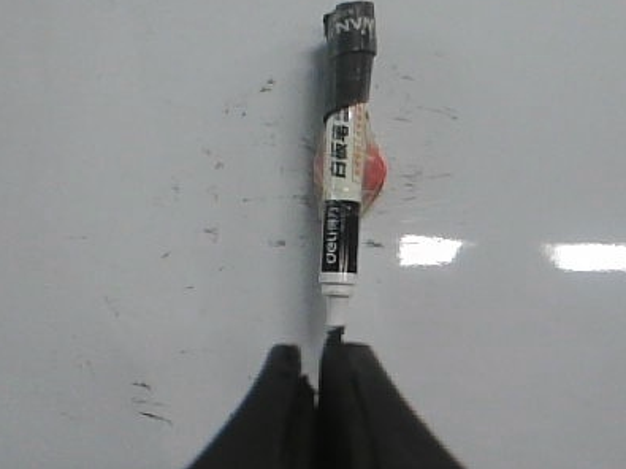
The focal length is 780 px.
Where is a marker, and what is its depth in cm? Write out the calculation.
Pixel: (349, 27)
Opposite edges: (344, 325), (350, 2)
Apparent span = sqrt((350 - 344)**2 + (325 - 2)**2) = 323 px
True span ~ 12.8 cm
Depth = focal length * true span / apparent span = 780 * 12.8 / 323 = 30.9 cm
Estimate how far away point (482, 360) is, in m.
0.32
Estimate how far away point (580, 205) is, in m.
0.32
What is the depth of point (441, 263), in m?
0.32
